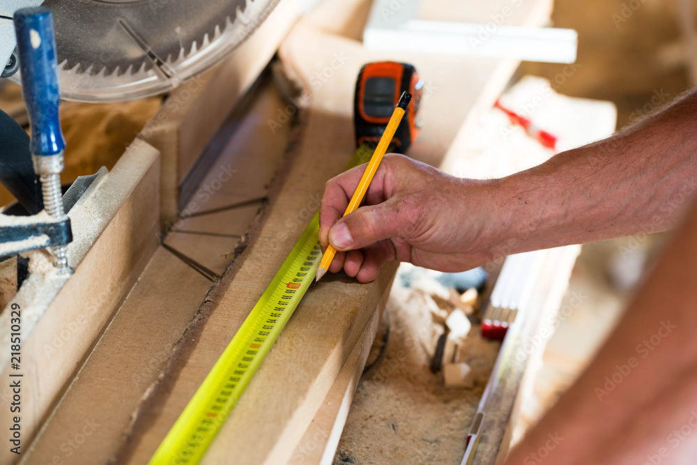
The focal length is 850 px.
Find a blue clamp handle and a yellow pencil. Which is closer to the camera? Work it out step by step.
Blue clamp handle: pixel (40, 78), depth ≈ 55.5 cm
Yellow pencil: pixel (368, 174), depth ≈ 69.6 cm
Depths: 55.5 < 69.6
Closer to the camera: blue clamp handle
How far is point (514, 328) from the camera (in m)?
0.799
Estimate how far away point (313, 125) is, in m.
0.888
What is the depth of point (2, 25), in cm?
60.6
